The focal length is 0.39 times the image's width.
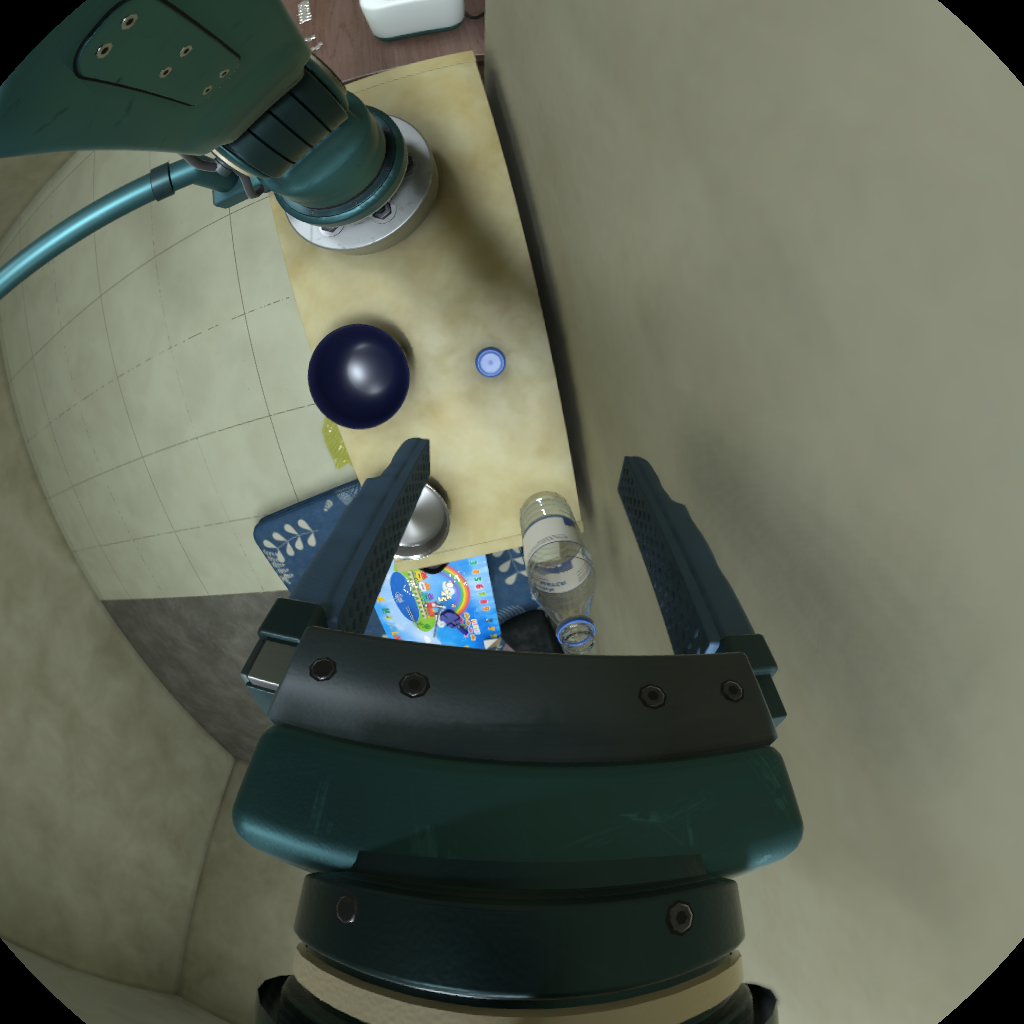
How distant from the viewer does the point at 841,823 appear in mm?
64

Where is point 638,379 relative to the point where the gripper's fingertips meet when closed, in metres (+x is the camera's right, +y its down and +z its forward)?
(0.062, -0.051, 0.034)

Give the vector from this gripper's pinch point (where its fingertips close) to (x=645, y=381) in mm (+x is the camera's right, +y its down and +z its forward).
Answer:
(63, -47, 24)

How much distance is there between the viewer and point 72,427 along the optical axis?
113.3 cm

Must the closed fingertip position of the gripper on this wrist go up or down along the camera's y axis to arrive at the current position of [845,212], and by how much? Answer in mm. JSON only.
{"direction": "up", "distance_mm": 36}

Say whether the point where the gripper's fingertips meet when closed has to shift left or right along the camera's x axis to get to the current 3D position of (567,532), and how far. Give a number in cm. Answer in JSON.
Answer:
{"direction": "right", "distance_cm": 4.8}

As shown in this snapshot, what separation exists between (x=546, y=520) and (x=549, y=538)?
3.3cm

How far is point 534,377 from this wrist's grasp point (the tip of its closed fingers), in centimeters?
27.0

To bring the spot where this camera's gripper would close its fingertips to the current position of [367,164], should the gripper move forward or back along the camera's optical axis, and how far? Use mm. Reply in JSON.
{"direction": "forward", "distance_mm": 25}

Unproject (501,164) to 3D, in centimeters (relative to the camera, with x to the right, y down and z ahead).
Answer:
(-1.0, -34.3, 29.2)

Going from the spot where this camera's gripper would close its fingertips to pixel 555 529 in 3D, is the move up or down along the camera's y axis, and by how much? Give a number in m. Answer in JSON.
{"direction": "down", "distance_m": 0.037}

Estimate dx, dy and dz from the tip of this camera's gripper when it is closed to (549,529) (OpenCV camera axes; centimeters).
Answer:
(3.1, 3.7, 22.7)

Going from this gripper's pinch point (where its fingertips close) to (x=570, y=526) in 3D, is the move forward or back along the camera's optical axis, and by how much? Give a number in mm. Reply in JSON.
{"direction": "forward", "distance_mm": 237}

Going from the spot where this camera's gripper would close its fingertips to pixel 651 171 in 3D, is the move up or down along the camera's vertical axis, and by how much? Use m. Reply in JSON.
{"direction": "up", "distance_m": 0.104}

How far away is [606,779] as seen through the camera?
1.72 inches

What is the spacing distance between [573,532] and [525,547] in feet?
0.169

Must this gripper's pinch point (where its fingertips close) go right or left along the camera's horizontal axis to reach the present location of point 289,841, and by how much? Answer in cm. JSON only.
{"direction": "left", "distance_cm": 3.3}

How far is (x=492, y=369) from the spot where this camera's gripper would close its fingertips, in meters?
0.255

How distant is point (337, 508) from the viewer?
4.535ft
